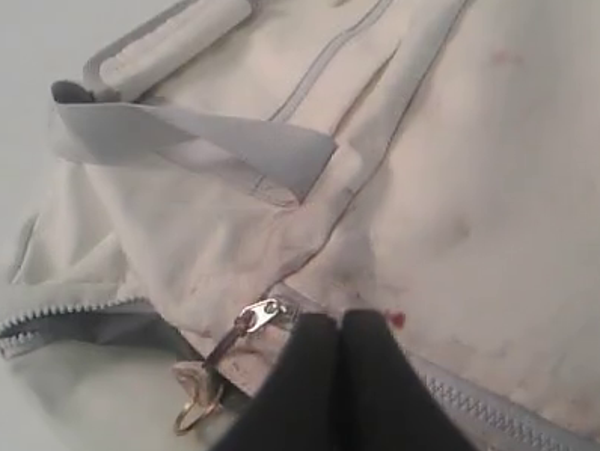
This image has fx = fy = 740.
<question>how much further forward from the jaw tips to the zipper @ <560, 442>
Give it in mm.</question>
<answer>121 millimetres along the approach axis.</answer>
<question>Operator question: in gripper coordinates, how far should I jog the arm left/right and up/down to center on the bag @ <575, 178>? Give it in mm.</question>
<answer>Move 117 millimetres right and 64 millimetres down.</answer>
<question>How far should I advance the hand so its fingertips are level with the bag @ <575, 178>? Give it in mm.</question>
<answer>235 millimetres or so.</answer>
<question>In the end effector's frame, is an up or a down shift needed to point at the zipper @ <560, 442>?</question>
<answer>Shift down.</answer>
